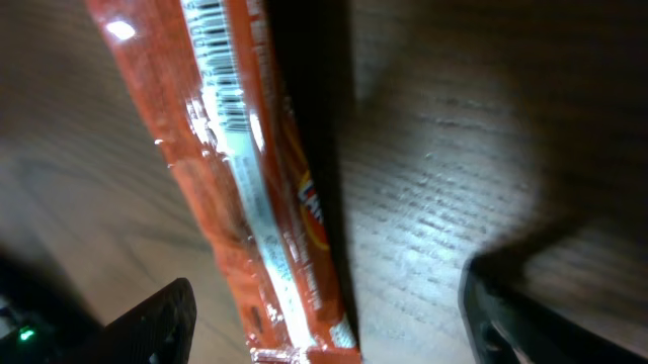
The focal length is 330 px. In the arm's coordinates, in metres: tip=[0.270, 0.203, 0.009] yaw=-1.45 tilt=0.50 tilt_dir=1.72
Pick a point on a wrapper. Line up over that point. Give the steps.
Wrapper: pixel (189, 46)
Where the gripper would land: (340, 273)
Error right in the image: about -0.024 m
Error up in the image: about 0.068 m
Image right, in the arm's axes = (cos(yaw), sin(yaw)) = (cos(-1.45), sin(-1.45)) = (0.121, -0.993)
Image up, in the arm's axes = (-sin(yaw), cos(yaw)) = (0.993, 0.121)
Move = error right * image right + error up * image up = -0.024 * (0.121, -0.993) + 0.068 * (0.993, 0.121) = (0.065, 0.032) m
New position = tip + move = (0.270, 0.203) + (0.065, 0.032) = (0.335, 0.235) m
Length of the move = sqrt(0.065^2 + 0.032^2) = 0.072 m
Lined up to begin with (within 0.02 m)? 0.072 >= 0.02, so no
